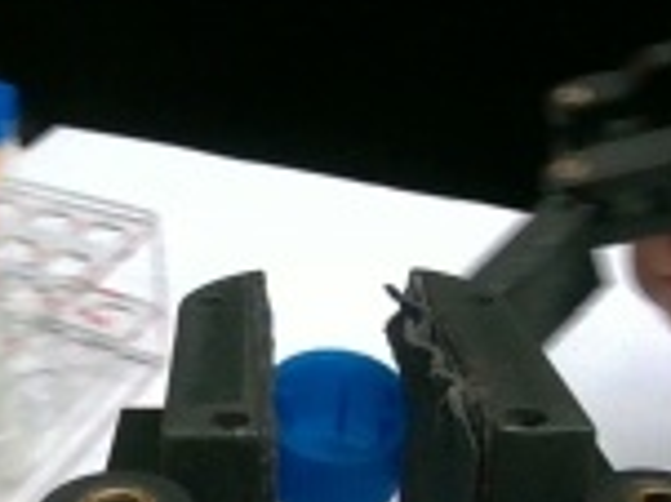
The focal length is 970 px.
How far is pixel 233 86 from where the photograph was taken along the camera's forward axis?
1.087 meters

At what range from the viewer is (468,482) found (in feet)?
0.250

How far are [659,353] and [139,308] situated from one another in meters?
0.219

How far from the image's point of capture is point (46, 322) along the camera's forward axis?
31.5 cm

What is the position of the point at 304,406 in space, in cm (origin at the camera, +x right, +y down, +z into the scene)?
(-0.3, 1.5, 8.9)

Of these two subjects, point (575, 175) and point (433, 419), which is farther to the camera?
point (575, 175)

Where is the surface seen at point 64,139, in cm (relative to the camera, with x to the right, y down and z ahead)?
(-16.7, -6.8, 58.7)

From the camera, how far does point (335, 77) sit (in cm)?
99.5

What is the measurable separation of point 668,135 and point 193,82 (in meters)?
0.971

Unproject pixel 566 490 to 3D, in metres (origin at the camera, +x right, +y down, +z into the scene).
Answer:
(0.018, 0.019, 0.075)

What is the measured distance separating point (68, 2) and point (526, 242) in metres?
1.137

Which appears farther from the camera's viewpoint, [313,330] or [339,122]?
[339,122]

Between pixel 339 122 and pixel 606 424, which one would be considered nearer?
pixel 606 424

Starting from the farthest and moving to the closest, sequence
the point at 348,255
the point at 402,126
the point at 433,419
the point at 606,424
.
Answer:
the point at 402,126, the point at 348,255, the point at 606,424, the point at 433,419

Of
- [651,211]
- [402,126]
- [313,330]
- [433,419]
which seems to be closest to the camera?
[433,419]

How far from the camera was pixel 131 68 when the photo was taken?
1192 millimetres

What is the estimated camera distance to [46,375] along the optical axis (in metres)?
0.382

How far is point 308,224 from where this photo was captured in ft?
1.662

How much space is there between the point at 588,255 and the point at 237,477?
0.466 feet

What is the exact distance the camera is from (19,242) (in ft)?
1.164

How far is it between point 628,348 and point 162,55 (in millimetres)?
839

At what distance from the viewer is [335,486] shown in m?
0.087

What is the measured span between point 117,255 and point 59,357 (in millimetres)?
69
